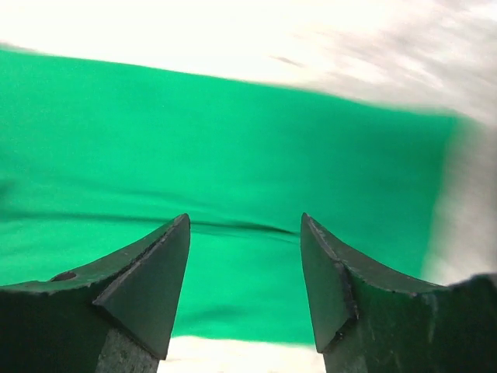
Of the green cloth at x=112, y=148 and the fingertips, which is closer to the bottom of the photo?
the fingertips
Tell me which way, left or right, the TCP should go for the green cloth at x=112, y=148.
left
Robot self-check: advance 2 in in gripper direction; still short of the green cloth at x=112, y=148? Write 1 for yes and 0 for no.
1
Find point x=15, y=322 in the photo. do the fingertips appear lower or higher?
higher
